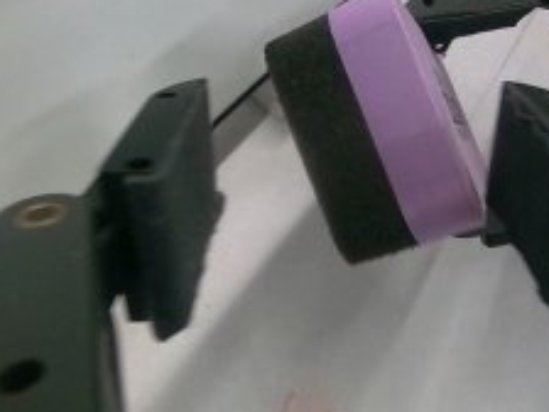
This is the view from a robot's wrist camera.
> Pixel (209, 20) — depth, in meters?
0.179 meters
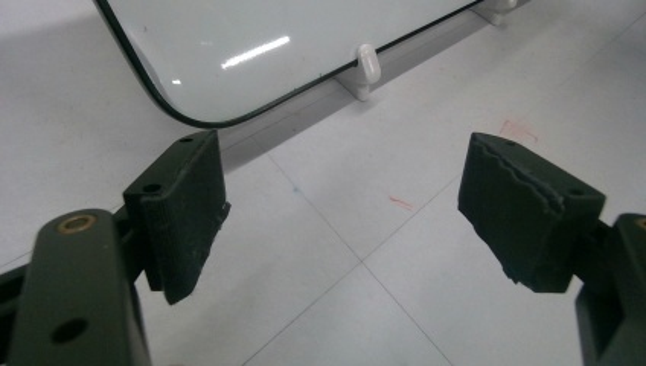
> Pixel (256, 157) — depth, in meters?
0.182 meters
